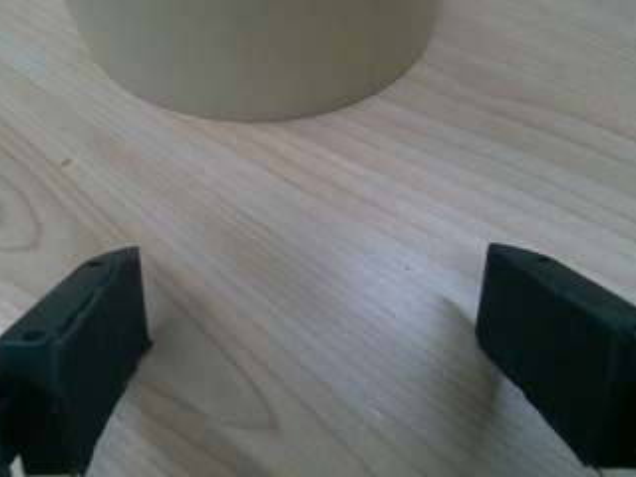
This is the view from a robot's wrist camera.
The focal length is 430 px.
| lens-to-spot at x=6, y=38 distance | 14.4 cm |
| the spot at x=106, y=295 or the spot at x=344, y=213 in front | The spot at x=106, y=295 |
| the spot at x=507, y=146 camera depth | 13.7 cm |
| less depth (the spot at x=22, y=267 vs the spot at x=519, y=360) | The spot at x=519, y=360 |
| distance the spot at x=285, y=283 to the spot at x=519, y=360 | 5.3 cm |
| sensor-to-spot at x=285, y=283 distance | 10.9 cm |
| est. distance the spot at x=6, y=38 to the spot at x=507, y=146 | 17.5 cm |
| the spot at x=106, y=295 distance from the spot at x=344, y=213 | 6.9 cm |
